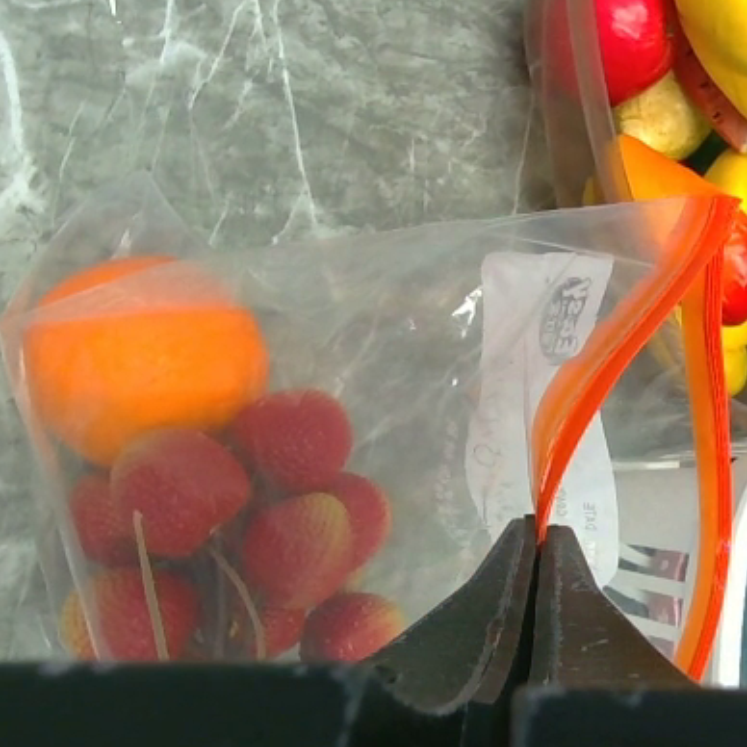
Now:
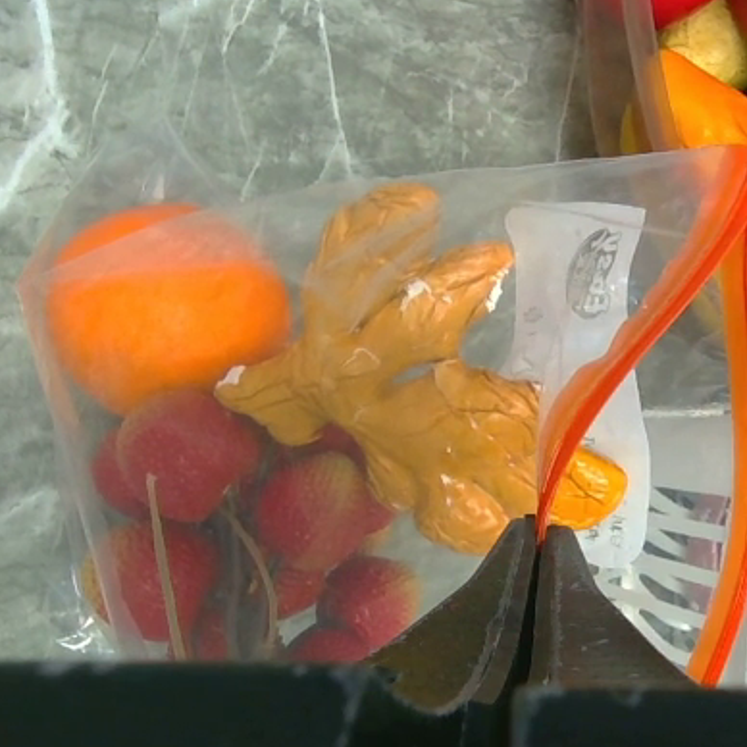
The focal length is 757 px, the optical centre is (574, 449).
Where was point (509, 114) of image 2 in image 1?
[468, 163]
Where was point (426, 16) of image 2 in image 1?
[387, 71]
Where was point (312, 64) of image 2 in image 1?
[277, 118]
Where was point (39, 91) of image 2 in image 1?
[6, 148]
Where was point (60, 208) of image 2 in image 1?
[26, 262]
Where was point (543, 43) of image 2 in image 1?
[501, 95]
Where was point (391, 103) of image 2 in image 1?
[355, 154]
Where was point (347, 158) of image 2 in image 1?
[312, 209]
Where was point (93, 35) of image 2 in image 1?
[60, 94]
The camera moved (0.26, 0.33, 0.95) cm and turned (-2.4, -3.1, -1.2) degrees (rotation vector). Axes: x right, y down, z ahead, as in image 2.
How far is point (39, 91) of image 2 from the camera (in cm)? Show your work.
Same point in image 1: (6, 148)
Lens distortion: too large to triangulate
Depth by eye ~ 26.3 cm
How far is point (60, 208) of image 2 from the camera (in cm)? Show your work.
Same point in image 1: (26, 262)
Lens distortion: too large to triangulate
Depth by eye ~ 27.0 cm
